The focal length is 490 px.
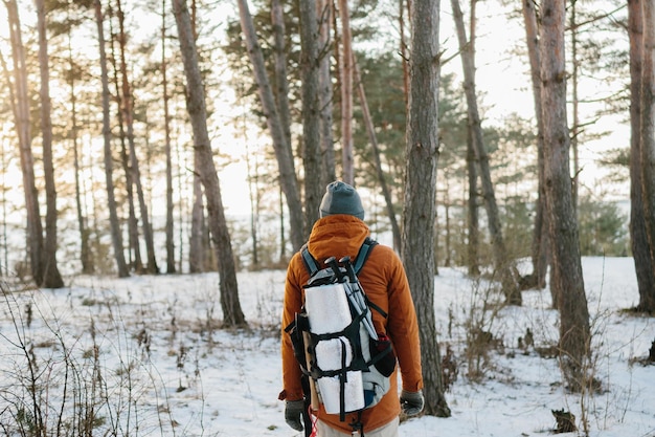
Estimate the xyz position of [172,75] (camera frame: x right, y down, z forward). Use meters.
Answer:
(-6.20, -5.68, 19.52)

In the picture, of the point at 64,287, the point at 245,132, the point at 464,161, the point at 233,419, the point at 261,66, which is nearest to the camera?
the point at 233,419

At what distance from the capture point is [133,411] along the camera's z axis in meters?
3.99

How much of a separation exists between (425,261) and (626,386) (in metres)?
3.22

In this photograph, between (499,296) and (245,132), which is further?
(245,132)

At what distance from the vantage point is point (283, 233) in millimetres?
24641

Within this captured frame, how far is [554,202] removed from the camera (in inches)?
241

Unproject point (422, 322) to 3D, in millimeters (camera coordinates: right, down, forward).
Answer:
(871, 953, 4496)

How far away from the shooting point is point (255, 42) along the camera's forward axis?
29.0 ft

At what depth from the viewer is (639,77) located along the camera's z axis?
29.6 ft

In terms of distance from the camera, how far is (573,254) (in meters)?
6.02

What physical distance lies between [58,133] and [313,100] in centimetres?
1740

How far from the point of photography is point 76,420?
3.67 m

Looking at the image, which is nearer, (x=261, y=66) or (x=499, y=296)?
(x=499, y=296)

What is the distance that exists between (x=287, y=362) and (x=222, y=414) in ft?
6.61

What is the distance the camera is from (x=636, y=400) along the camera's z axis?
524cm

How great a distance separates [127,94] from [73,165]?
9395mm

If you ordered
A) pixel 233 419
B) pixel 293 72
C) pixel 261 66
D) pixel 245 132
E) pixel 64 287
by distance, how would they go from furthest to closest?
pixel 245 132, pixel 293 72, pixel 64 287, pixel 261 66, pixel 233 419

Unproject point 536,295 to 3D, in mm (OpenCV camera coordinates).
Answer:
(4838, 1770, 11328)

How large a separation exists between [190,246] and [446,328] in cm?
1278

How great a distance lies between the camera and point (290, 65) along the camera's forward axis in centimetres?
1523

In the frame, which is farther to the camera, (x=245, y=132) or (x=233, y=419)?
(x=245, y=132)

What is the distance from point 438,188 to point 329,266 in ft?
116
